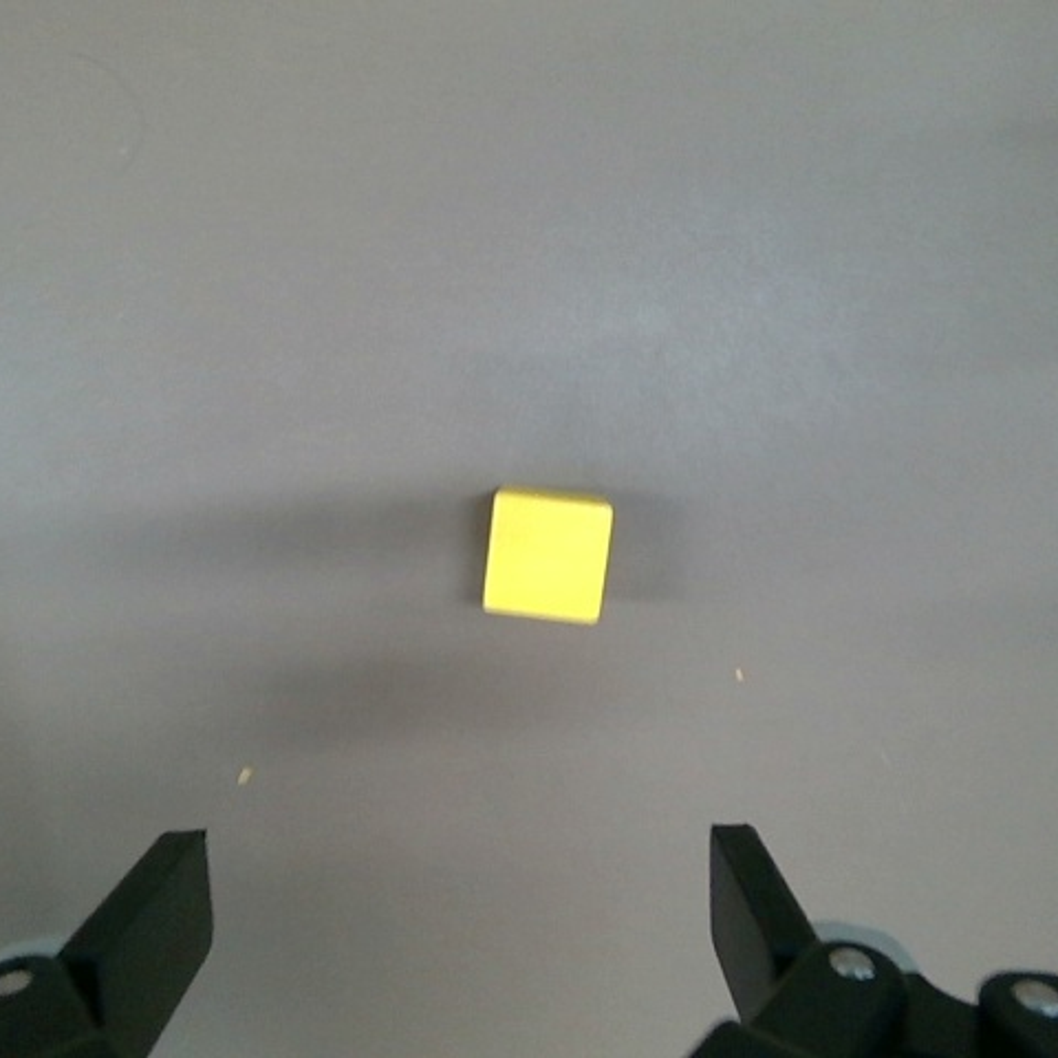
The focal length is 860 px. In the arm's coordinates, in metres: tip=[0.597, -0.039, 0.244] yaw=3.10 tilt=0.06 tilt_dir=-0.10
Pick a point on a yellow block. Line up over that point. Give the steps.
Yellow block: at (547, 552)
Going straight down, the gripper lands at: (516, 619)
Error right in the image ≈ 0.014 m
Error up in the image ≈ 0.029 m
Image right, in the arm's axes = (cos(yaw), sin(yaw)) = (cos(3.10), sin(3.10)) = (-0.999, 0.042)
Image up, in the arm's axes = (-sin(yaw), cos(yaw)) = (-0.042, -0.999)
Move = error right * image right + error up * image up = 0.014 * (-0.999, 0.042) + 0.029 * (-0.042, -0.999) = (-0.015, -0.028) m
Goal = tip + move = (0.597, -0.039) + (-0.015, -0.028) = (0.582, -0.067) m
Distance to move = sqrt((-0.015)^2 + (-0.028)^2) = 0.032 m
Lined up before the move (within 0.02 m)? 0.032 >= 0.02, so no
